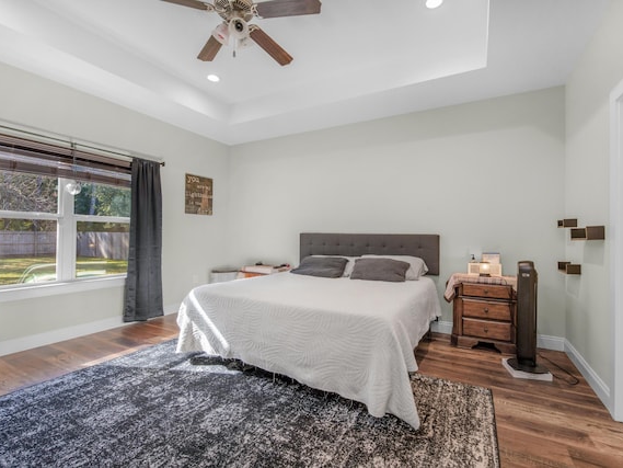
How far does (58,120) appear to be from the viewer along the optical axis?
3182 millimetres

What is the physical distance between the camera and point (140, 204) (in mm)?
3807

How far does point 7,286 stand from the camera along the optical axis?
9.63 feet

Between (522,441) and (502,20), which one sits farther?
(502,20)

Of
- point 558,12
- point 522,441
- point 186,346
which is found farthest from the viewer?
point 186,346

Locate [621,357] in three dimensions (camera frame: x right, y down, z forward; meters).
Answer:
(1.91, 0.76, 1.73)

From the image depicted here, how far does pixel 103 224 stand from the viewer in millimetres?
3682

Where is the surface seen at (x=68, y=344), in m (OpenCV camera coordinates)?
(-2.52, 1.15, 3.14)

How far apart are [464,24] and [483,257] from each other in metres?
2.23

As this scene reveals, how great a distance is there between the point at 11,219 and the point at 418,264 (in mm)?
4214

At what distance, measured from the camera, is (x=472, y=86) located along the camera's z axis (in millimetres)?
2968

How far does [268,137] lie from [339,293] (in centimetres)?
321

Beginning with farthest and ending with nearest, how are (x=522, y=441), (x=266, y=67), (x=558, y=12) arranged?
(x=266, y=67)
(x=558, y=12)
(x=522, y=441)

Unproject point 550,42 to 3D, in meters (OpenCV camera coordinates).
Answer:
(1.93, -1.55, 2.30)

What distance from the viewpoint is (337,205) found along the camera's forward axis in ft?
13.7

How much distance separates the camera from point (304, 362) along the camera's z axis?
203cm

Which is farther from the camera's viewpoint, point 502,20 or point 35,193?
point 35,193

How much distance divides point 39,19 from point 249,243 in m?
3.39

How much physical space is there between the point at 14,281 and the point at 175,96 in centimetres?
253

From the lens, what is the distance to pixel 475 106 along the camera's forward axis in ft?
10.8

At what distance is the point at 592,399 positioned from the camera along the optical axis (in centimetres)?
197

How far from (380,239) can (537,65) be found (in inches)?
90.8
